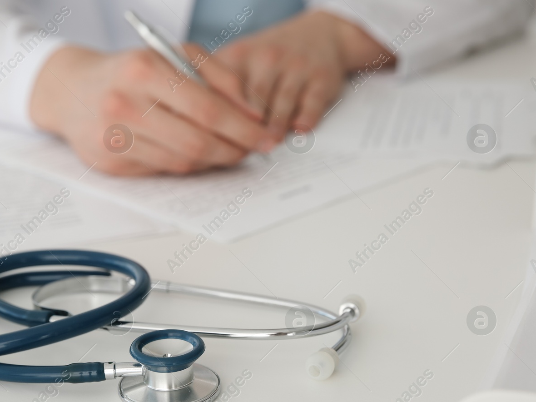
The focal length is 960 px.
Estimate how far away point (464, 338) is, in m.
0.43
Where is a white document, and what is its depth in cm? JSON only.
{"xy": [222, 188], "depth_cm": 62.1}
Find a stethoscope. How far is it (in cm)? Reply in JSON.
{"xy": [44, 323], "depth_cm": 43.7}
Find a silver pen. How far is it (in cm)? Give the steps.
Position in the image: (163, 47)
Endpoints: (125, 12), (206, 86)
Size in pixels = √((206 − 125)² + (86 − 12)²) = 110 px
True size ≈ 7.4 cm
Distance from the camera = focal length × true size ÷ size in pixels = 960 × 7.4 ÷ 110 = 64.6 cm
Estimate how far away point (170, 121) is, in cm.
63.2
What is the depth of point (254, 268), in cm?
50.6
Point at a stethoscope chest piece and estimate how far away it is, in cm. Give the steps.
Position in the image: (169, 374)
Endpoints: (121, 379), (216, 374)
Size in pixels = √((216 − 121)² + (379 − 374)²) = 95 px
True size ≈ 4.0 cm
Distance from the camera = focal length × true size ÷ size in pixels = 960 × 4.0 ÷ 95 = 40.4 cm
